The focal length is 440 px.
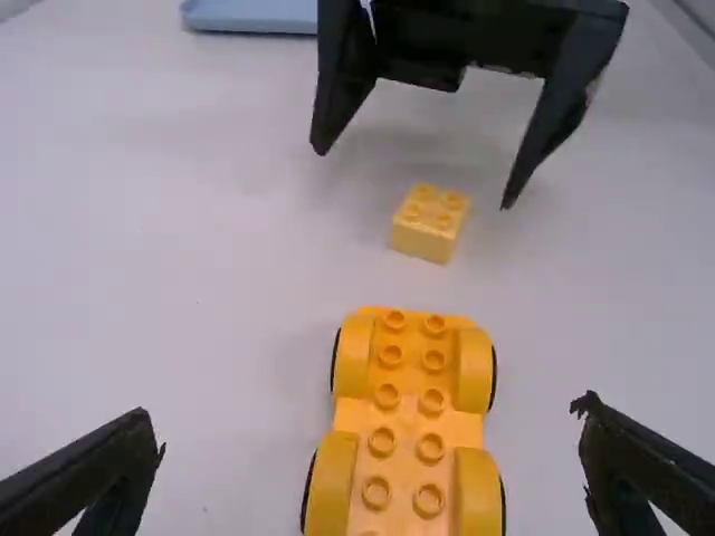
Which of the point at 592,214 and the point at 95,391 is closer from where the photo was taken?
the point at 95,391

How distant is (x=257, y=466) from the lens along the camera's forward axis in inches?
6.28

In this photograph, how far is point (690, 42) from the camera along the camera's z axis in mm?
419

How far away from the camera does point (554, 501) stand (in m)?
0.15

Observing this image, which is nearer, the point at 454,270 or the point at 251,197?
the point at 454,270

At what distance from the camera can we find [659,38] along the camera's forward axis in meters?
0.43

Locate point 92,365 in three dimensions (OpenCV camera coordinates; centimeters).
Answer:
(-11.7, 4.0, 18.4)

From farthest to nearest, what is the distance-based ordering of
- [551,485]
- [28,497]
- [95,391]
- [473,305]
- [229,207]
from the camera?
[229,207]
[473,305]
[95,391]
[551,485]
[28,497]

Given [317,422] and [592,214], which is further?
[592,214]

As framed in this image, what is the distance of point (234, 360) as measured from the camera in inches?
7.39

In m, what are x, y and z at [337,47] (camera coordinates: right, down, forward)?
(-0.014, -0.107, 0.206)

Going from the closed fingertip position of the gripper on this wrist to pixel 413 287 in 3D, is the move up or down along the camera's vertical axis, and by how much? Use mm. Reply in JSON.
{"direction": "up", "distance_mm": 27}

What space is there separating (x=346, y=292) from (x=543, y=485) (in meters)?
0.12

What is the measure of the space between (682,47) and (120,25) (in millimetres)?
550

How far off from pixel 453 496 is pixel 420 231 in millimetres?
123

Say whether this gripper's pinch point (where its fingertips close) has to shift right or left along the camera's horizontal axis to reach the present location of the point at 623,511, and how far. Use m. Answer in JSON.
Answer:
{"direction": "right", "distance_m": 0.048}

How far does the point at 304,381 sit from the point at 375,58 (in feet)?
0.60

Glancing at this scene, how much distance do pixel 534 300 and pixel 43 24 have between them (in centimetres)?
52.3

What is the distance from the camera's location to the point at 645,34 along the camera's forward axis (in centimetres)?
43.9

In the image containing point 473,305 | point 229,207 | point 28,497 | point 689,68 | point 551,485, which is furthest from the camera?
point 689,68

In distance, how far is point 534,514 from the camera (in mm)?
151

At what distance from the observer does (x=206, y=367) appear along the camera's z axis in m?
0.18

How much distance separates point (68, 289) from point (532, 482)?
22.3 cm

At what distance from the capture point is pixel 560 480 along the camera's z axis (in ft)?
0.52

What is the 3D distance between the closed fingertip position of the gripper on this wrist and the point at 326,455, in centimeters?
4.5

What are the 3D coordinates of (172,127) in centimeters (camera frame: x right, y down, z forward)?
(-13.8, -10.2, 30.7)

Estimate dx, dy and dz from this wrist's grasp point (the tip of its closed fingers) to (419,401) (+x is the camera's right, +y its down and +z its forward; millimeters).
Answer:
(18, 10, 57)
